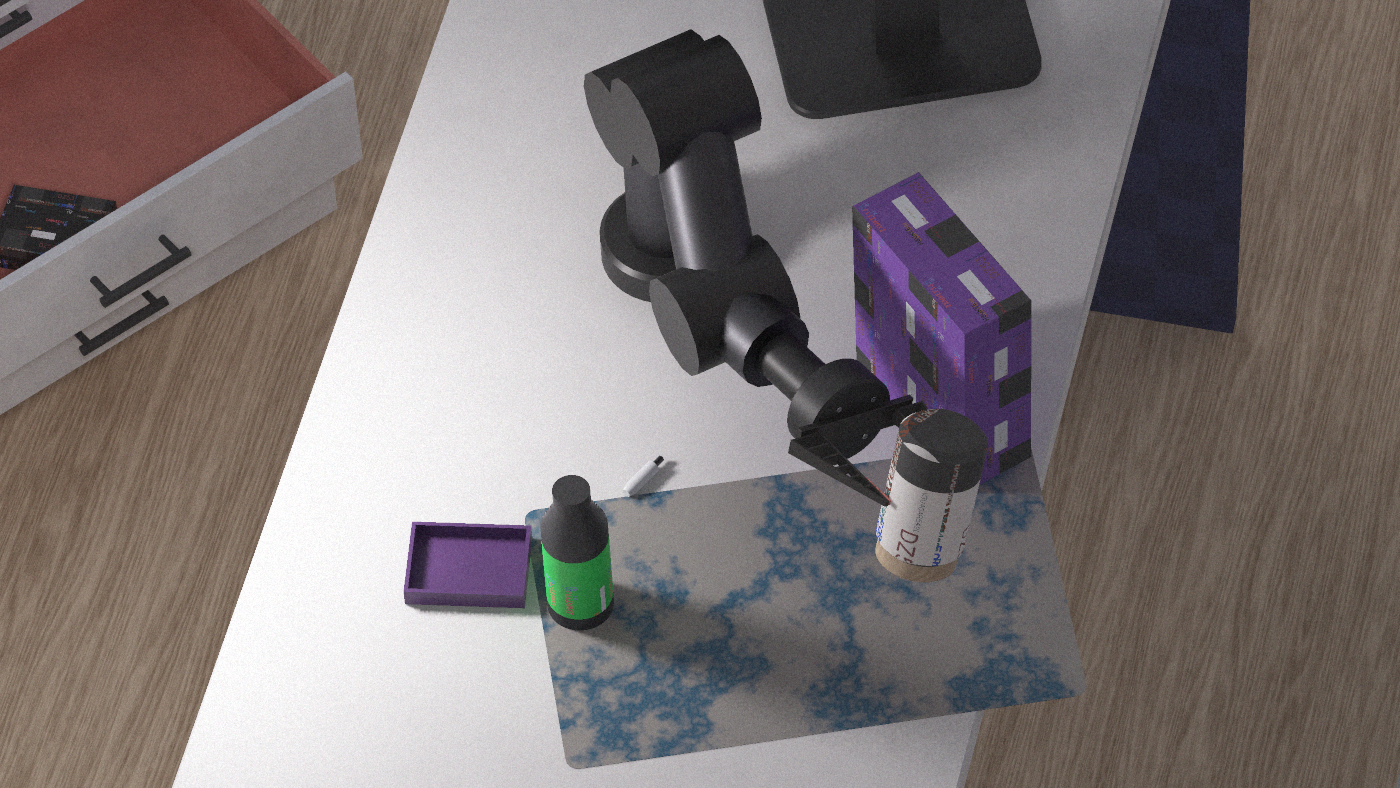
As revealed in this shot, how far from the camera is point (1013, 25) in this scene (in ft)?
18.220

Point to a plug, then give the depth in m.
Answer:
(642, 476), 5.264 m

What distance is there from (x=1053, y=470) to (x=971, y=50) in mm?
983

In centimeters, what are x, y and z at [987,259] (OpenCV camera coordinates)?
(22.8, -10.6, 514.4)

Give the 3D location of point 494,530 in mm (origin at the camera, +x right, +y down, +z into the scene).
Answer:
(-165, 110, 5233)

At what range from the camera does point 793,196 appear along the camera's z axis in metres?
5.457

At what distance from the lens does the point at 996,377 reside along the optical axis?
16.943 feet

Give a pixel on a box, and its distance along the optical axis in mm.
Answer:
(942, 317), 5121 mm

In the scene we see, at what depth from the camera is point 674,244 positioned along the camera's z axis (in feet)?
17.031

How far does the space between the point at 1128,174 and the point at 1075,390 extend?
24.6 centimetres

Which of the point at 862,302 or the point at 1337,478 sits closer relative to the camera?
the point at 862,302

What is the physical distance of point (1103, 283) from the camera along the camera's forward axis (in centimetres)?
652.7

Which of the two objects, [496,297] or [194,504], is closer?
[496,297]

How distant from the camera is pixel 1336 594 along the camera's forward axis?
20.779ft

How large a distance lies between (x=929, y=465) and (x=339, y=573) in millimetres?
537

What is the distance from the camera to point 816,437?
506.8 centimetres

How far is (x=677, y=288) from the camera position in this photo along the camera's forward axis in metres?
5.159

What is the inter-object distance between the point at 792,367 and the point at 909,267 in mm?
124

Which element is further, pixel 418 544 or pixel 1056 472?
pixel 1056 472
